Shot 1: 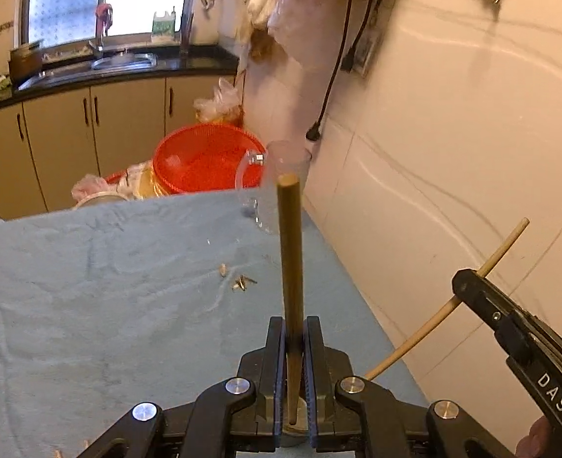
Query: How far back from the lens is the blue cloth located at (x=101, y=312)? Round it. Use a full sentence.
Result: The z-distance from the camera to the blue cloth located at (x=101, y=312) is 36 cm.
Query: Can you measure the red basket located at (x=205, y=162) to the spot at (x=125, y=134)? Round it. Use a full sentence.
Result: In the real scene, the red basket located at (x=205, y=162) and the spot at (x=125, y=134) are separated by 65 cm, point to point.
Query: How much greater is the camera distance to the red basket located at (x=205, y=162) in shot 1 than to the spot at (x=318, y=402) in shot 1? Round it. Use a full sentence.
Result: Seen from the camera, the red basket located at (x=205, y=162) in shot 1 lies further off than the spot at (x=318, y=402) in shot 1 by about 91 cm.
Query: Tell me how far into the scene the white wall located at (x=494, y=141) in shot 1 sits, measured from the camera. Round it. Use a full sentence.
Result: In camera coordinates, the white wall located at (x=494, y=141) in shot 1 has a depth of 33 cm.
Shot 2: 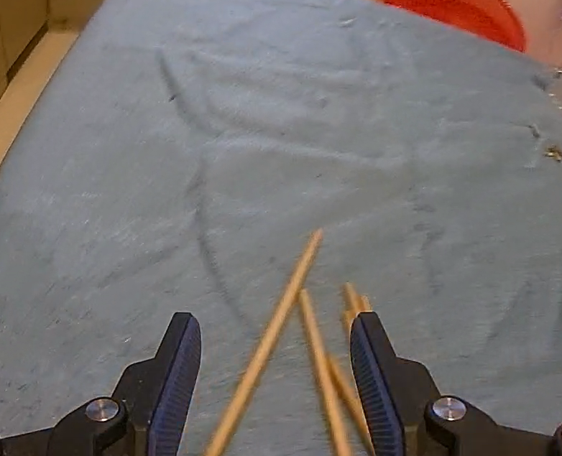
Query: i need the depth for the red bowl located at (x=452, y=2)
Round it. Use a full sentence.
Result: The red bowl located at (x=452, y=2) sits 91 cm from the camera.
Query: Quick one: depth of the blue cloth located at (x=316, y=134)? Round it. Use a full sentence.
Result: The camera sees the blue cloth located at (x=316, y=134) at a depth of 35 cm.
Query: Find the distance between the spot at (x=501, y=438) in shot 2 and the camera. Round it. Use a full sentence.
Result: From where the picture was taken, the spot at (x=501, y=438) in shot 2 is about 7 cm away.
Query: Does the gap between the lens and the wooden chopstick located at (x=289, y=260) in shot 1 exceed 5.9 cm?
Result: yes
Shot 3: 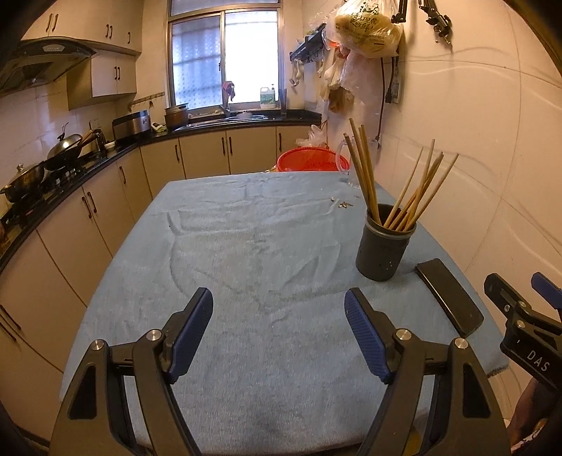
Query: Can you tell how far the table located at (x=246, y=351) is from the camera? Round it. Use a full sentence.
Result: The z-distance from the camera to the table located at (x=246, y=351) is 23 cm.
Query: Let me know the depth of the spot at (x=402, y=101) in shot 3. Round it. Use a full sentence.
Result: The distance from the camera to the spot at (x=402, y=101) in shot 3 is 55 cm.
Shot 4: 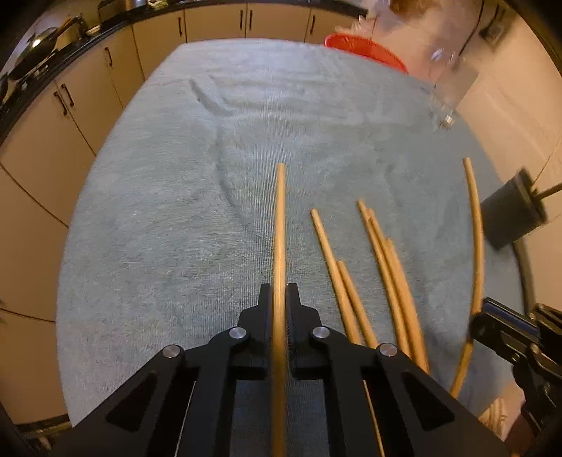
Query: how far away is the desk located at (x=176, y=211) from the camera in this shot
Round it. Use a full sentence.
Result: Relative to the camera, the desk located at (x=176, y=211) sits at a depth of 15 cm.
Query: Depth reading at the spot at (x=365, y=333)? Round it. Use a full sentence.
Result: Relative to the camera, the spot at (x=365, y=333) sits at a depth of 13 cm.
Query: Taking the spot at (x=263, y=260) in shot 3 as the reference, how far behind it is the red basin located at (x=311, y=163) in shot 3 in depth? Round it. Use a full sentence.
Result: The front-to-back separation from the spot at (x=263, y=260) in shot 3 back to the red basin located at (x=311, y=163) in shot 3 is 75 cm.
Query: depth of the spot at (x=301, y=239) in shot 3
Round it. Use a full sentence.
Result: In camera coordinates, the spot at (x=301, y=239) in shot 3 has a depth of 41 cm.
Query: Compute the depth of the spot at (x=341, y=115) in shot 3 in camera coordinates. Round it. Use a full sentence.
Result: The estimated depth of the spot at (x=341, y=115) in shot 3 from the camera is 109 cm.
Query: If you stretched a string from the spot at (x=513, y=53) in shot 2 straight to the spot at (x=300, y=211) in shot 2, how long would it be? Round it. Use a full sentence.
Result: The spot at (x=513, y=53) in shot 2 and the spot at (x=300, y=211) in shot 2 are 51 cm apart.
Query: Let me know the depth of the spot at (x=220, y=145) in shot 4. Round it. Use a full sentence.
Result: Looking through the camera, the spot at (x=220, y=145) in shot 4 is about 18 cm away.
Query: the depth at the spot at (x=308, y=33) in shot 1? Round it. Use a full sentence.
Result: The spot at (x=308, y=33) in shot 1 is at a depth of 58 cm.
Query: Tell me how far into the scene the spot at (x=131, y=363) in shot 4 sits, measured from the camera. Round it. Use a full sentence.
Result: Along the camera's viewing axis, the spot at (x=131, y=363) in shot 4 is 10 cm out.
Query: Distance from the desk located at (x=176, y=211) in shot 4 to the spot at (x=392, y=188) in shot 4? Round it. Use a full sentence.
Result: The Euclidean distance from the spot at (x=392, y=188) in shot 4 to the desk located at (x=176, y=211) in shot 4 measures 19 cm.
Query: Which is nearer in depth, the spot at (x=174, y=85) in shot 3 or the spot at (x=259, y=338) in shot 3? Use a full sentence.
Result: Weighing the spot at (x=174, y=85) in shot 3 against the spot at (x=259, y=338) in shot 3 for camera distance, the nearer is the spot at (x=259, y=338) in shot 3.
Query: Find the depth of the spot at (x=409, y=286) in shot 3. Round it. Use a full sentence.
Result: The distance between the lens and the spot at (x=409, y=286) in shot 3 is 30 cm.
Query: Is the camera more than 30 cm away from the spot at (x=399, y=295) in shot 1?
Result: yes
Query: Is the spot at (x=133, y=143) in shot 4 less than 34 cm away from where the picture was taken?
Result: yes
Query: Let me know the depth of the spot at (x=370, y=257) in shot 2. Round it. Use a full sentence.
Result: The distance between the lens and the spot at (x=370, y=257) in shot 2 is 29 cm.
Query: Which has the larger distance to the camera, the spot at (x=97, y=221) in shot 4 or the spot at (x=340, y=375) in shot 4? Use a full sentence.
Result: Of the spot at (x=97, y=221) in shot 4 and the spot at (x=340, y=375) in shot 4, the one sitting further away is the spot at (x=97, y=221) in shot 4.
